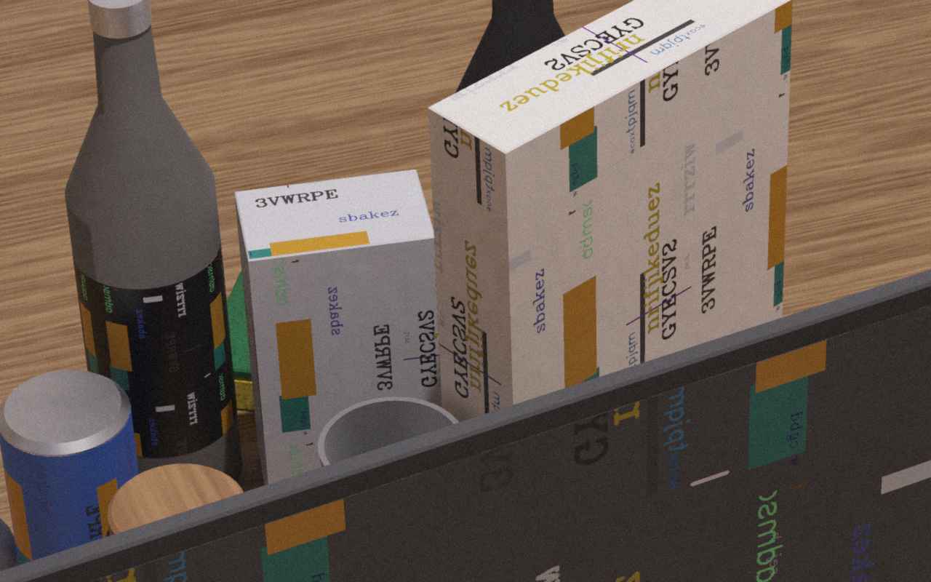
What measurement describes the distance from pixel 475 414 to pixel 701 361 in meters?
0.538

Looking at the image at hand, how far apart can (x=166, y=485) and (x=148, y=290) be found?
0.125 meters

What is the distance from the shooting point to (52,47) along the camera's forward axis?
2.082 metres

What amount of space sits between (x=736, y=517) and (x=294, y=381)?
22.34 inches

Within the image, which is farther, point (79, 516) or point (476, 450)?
point (79, 516)

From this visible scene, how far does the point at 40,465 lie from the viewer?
1.568 metres

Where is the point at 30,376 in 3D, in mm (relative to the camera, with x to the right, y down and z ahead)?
(-244, 48, 1805)

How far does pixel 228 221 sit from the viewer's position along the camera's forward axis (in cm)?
191.9

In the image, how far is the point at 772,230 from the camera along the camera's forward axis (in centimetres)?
164.6

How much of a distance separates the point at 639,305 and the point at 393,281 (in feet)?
0.411

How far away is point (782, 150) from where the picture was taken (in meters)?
1.621

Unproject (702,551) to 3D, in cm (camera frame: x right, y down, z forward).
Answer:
(8.2, 9.0, 110.8)

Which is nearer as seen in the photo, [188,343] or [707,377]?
[707,377]

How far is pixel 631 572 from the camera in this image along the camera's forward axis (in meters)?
1.097

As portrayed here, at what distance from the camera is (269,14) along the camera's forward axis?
82.88 inches

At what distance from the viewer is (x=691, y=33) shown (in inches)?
60.91

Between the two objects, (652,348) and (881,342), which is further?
(652,348)
